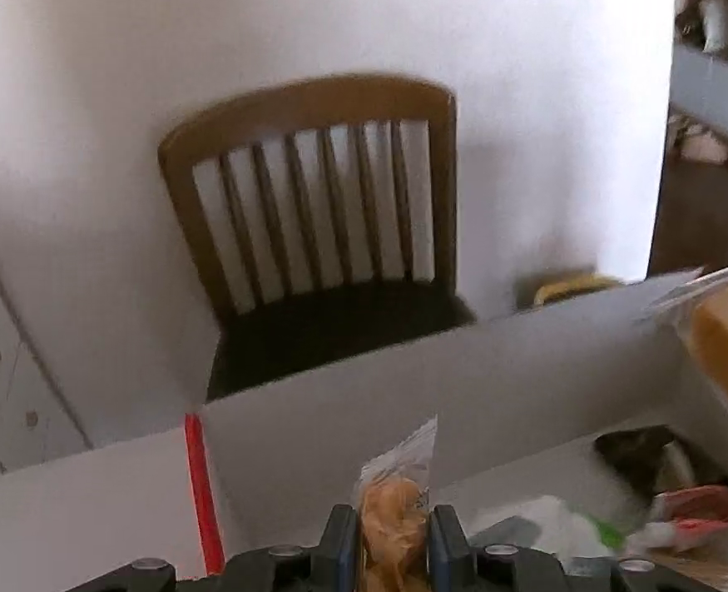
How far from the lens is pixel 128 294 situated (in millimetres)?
1038

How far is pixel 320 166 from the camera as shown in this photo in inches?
39.04

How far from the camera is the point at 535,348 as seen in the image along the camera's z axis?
299 mm

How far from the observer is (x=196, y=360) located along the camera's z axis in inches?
45.40

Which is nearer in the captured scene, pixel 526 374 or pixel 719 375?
pixel 719 375

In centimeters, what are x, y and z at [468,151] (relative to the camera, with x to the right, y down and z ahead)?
(17.9, -25.4, 106.2)

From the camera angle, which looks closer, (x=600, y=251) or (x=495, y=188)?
(x=495, y=188)

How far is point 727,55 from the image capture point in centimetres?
219.9

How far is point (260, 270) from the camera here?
1.051 metres

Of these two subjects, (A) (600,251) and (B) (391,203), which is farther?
(A) (600,251)

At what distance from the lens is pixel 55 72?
801 millimetres

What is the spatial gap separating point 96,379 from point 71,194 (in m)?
0.379

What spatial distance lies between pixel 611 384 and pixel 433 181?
68.1 cm

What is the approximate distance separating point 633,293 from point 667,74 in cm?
99.0

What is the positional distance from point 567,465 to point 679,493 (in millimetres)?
88

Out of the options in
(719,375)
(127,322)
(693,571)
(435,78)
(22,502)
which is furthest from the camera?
(127,322)

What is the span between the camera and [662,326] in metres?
0.316

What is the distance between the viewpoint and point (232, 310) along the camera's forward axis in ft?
3.438

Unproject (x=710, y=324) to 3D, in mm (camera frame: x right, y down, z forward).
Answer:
(97, 6, 157)

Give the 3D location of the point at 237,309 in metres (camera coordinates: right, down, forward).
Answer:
(-0.218, 0.021, 1.065)

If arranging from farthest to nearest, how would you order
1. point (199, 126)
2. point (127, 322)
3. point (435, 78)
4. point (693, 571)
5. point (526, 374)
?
point (127, 322) > point (435, 78) > point (199, 126) > point (526, 374) > point (693, 571)

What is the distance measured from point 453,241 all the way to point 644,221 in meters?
0.523

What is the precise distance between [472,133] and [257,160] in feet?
1.204
